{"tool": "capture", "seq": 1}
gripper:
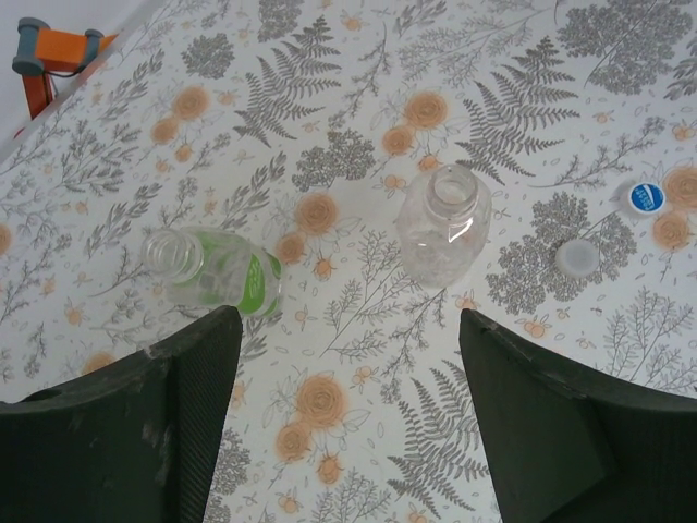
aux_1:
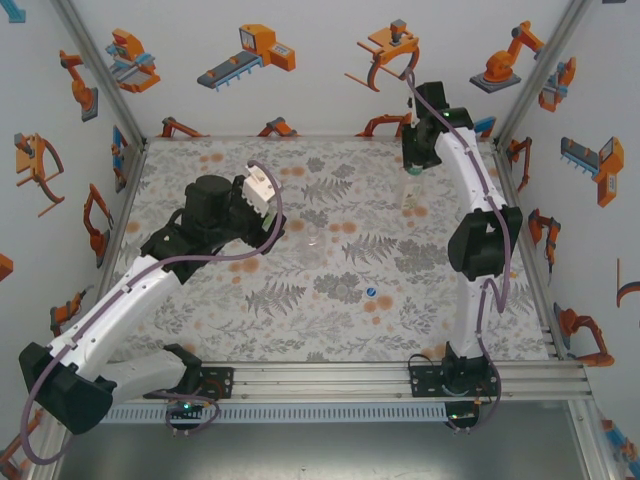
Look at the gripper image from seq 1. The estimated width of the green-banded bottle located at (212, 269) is 5 cm.
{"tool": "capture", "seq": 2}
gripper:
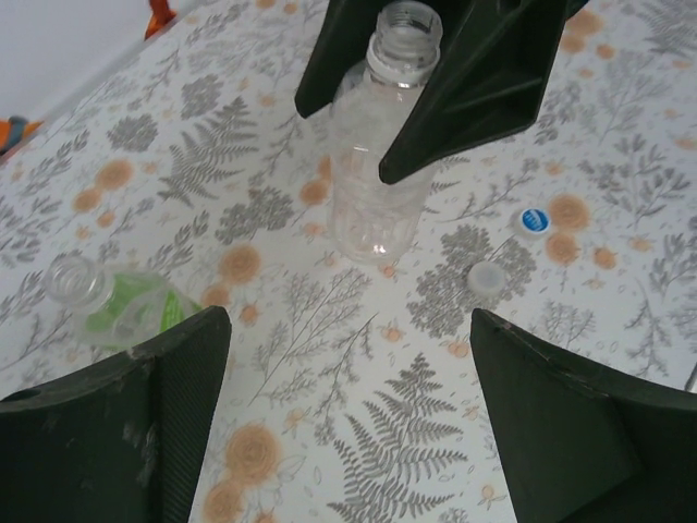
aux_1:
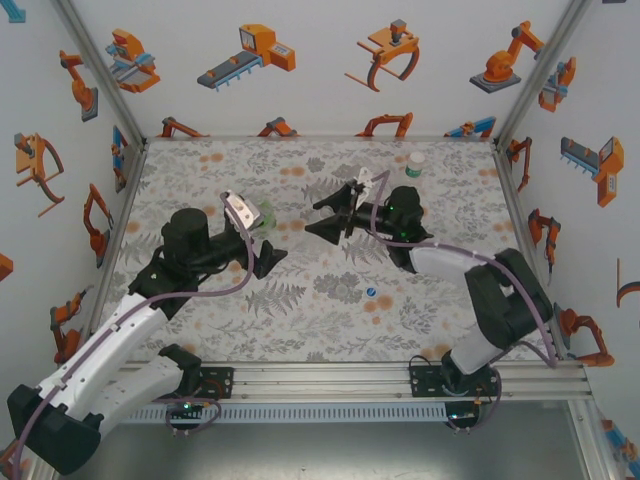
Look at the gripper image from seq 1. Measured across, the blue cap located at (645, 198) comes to 3 cm.
